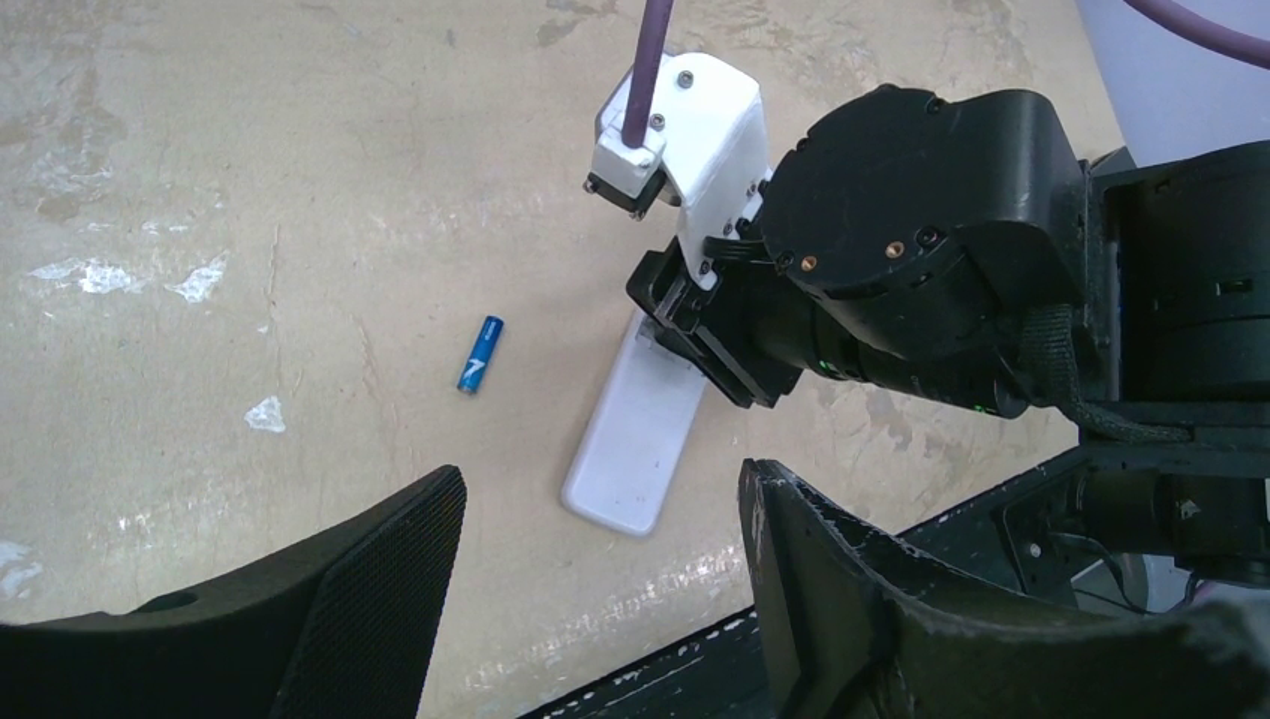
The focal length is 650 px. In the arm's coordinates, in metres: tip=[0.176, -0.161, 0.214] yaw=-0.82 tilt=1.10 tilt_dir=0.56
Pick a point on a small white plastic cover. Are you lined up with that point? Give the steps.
Small white plastic cover: at (619, 478)
Where the gripper would land if lowered vertically: (483, 493)
Error right in the image ~ 0.068 m
Error up in the image ~ 0.009 m
Image right, in the arm's axes = (cos(yaw), sin(yaw)) = (cos(-0.82), sin(-0.82)) = (0.682, -0.731)
Image up, in the arm's axes = (-sin(yaw), cos(yaw)) = (0.731, 0.682)
Move = error right * image right + error up * image up = 0.068 * (0.682, -0.731) + 0.009 * (0.731, 0.682) = (0.053, -0.044) m
New position = tip + move = (0.176, -0.161) + (0.053, -0.044) = (0.229, -0.205) m
Length of the move = sqrt(0.053**2 + (-0.044)**2) = 0.069 m
Lined up (within 0.02 m)? 0.069 >= 0.02, so no
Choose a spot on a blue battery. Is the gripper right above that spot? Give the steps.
Blue battery: at (487, 340)
Where the gripper would land if lowered vertically: (483, 493)
Error right in the image ~ -0.005 m
Error up in the image ~ 0.078 m
Image right, in the arm's axes = (cos(yaw), sin(yaw)) = (cos(-0.82), sin(-0.82)) = (0.682, -0.731)
Image up, in the arm's axes = (-sin(yaw), cos(yaw)) = (0.731, 0.682)
Move = error right * image right + error up * image up = -0.005 * (0.682, -0.731) + 0.078 * (0.731, 0.682) = (0.054, 0.057) m
New position = tip + move = (0.176, -0.161) + (0.054, 0.057) = (0.230, -0.104) m
Length of the move = sqrt(0.054**2 + 0.057**2) = 0.079 m
Lined up (within 0.02 m)? 0.079 >= 0.02, so no
